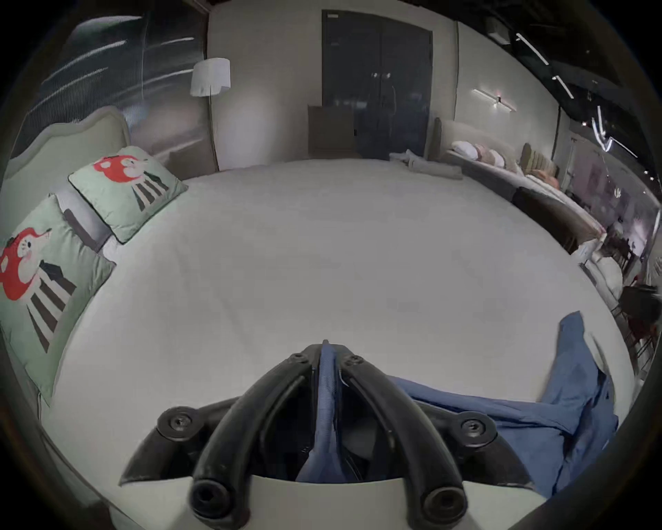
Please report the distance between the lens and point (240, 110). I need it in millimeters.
1637 millimeters or so.

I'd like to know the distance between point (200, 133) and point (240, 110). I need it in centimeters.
About 53.4 centimeters, straight-line.

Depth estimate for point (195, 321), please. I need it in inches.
It's about 8.5 inches away.

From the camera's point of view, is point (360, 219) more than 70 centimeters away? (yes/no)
no

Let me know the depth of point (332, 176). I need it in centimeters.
Looks like 65.0 centimeters.

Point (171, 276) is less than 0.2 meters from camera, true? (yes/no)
no

